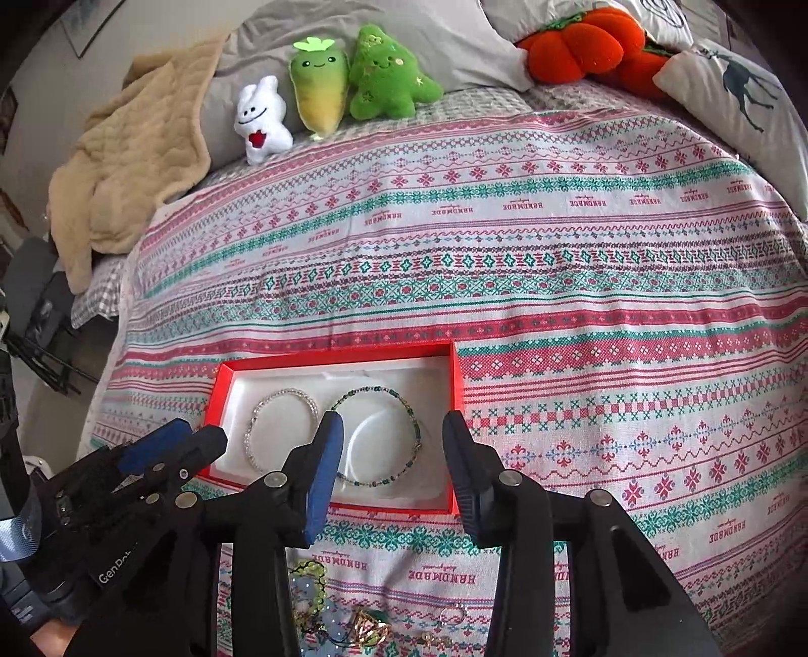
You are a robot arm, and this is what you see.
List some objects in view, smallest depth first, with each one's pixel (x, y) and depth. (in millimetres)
- red box: [223, 382], 220 mm
- white plush toy: [261, 111], 451 mm

